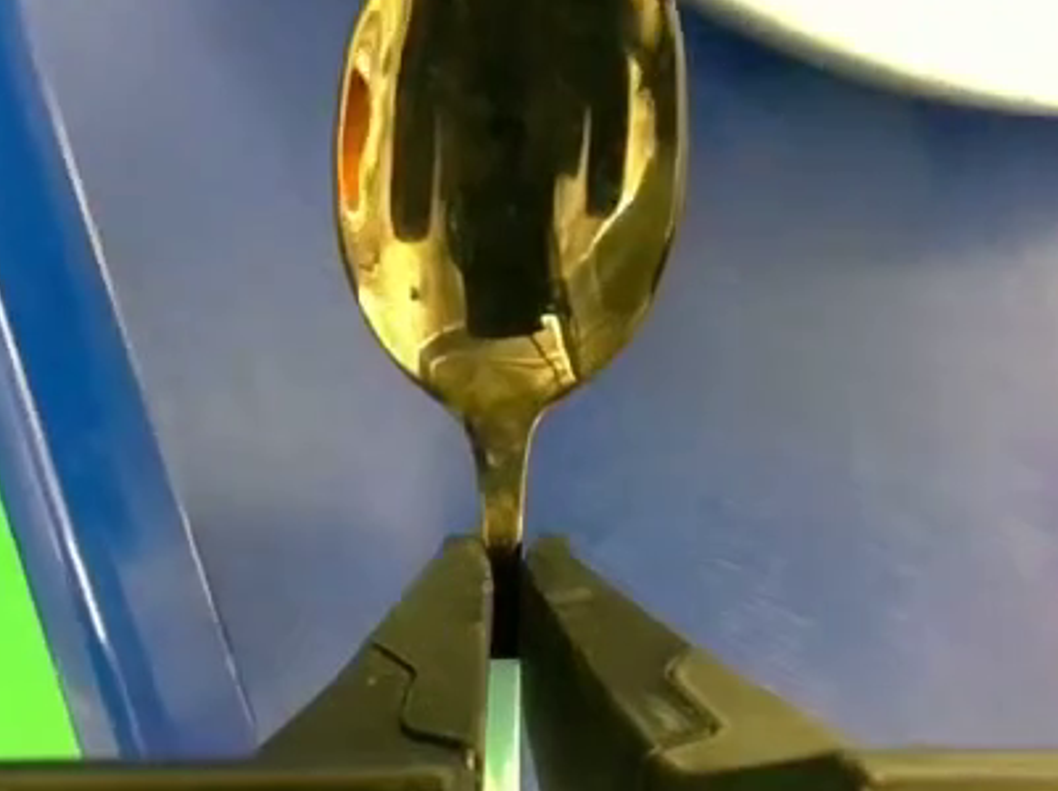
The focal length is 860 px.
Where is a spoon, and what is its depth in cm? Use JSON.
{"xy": [505, 183], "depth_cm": 9.8}
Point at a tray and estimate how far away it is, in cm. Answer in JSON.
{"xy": [51, 444], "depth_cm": 14.7}
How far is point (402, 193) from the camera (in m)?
0.100
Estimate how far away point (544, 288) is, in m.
0.101
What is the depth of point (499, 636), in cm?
9.7
